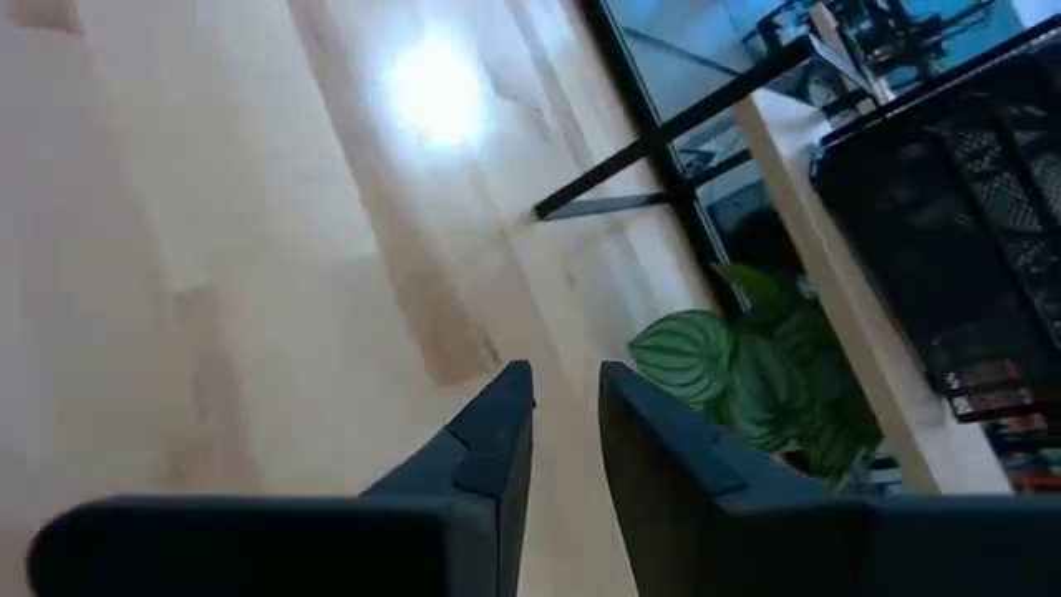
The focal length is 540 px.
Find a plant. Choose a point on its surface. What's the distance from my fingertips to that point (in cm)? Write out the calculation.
Where the fingertips would meet: at (580, 389), depth ~ 10.9 cm
Plant: at (756, 370), depth ~ 31.2 cm
Ahead = object depth - fingertip depth = 31.2 - 10.9 = 20.3 cm
Right of the fingertips ~ 12.2 cm
Down from the fingertips ~ 2.4 cm
Straight-line distance = sqrt(ahead**2 + right**2 + down**2) = sqrt(20.3**2 + 12.2**2 + 2.4**2) = 23.8 cm
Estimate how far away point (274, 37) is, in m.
0.262
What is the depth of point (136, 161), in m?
0.198
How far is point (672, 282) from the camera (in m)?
0.457
